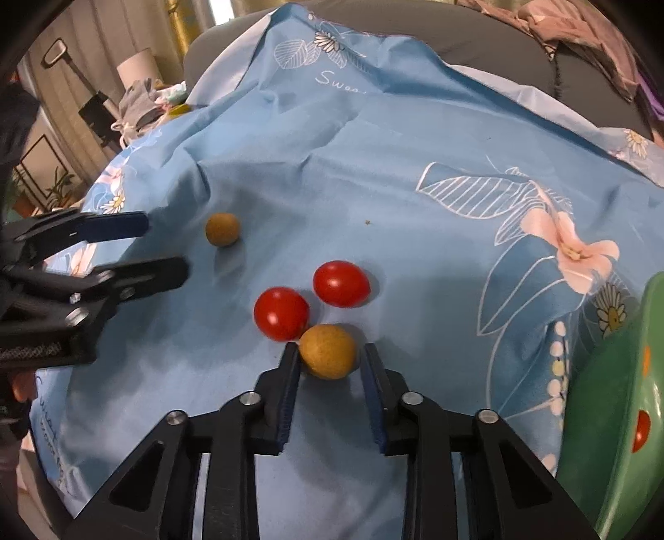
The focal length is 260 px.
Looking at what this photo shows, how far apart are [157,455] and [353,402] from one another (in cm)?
9.2

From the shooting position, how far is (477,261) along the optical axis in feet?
0.469

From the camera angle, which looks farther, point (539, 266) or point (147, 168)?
point (147, 168)

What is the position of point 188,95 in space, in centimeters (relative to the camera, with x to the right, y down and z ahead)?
(-35.3, -46.8, 42.9)

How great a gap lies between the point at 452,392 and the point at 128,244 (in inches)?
9.47

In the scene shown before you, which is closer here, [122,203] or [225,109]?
[122,203]

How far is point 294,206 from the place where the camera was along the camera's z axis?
0.606ft

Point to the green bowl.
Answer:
[613,407]

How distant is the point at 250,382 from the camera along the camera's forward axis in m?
0.127

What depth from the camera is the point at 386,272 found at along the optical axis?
0.152 metres

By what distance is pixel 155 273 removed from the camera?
97 millimetres

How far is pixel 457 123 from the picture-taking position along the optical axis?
0.241 m

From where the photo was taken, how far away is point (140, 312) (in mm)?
155

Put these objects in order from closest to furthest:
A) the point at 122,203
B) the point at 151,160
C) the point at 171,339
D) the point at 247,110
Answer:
the point at 171,339
the point at 122,203
the point at 151,160
the point at 247,110

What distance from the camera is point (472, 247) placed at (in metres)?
0.147

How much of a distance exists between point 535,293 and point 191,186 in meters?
0.263

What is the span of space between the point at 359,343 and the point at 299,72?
42.4 cm

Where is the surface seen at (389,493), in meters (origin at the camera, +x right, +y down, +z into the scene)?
(0.027, 0.097, 0.088)
